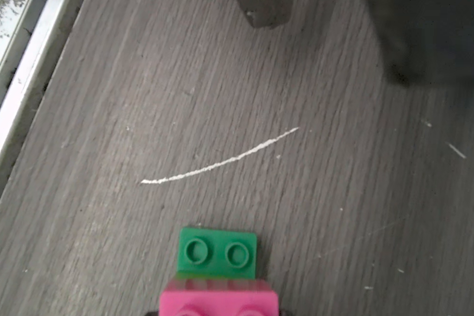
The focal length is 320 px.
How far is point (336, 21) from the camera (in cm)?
16.7
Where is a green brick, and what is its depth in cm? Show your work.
Pixel: (216, 253)
Endpoints: (179, 250), (256, 257)
Size in the image = √((256 - 179)² + (257 - 250)²) = 77 px
Real size ≈ 3.0 cm
Distance = focal length · real size / size in the image = 320 · 3.0 / 77 = 12.5 cm
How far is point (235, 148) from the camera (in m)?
0.157
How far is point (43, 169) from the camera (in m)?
0.160
